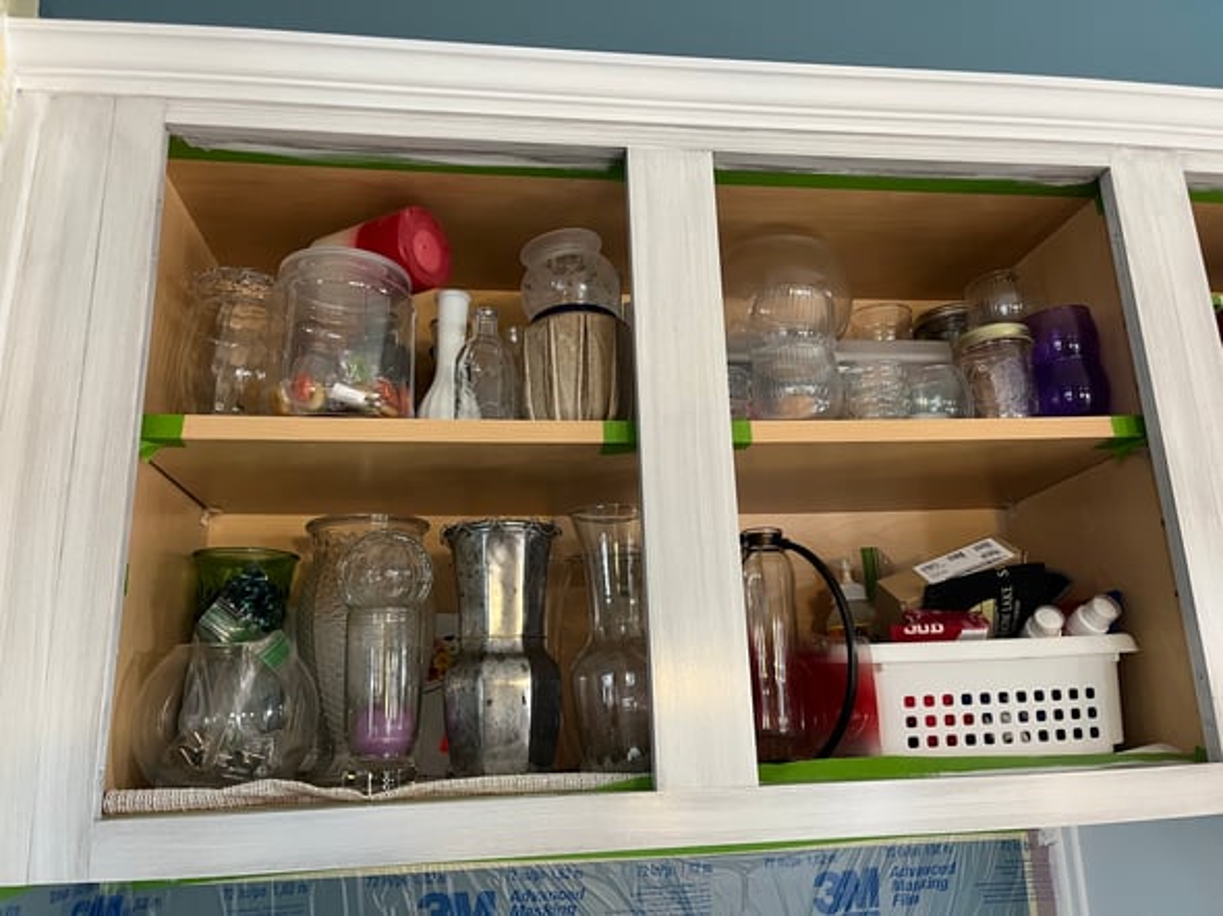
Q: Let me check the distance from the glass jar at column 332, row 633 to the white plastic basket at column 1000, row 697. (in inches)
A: 25 inches
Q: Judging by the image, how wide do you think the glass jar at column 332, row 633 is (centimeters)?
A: 13 centimeters
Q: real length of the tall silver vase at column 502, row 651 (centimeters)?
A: 23 centimeters
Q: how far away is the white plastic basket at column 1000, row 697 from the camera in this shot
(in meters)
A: 1.42 meters
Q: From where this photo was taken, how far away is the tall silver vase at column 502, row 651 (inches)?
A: 54 inches
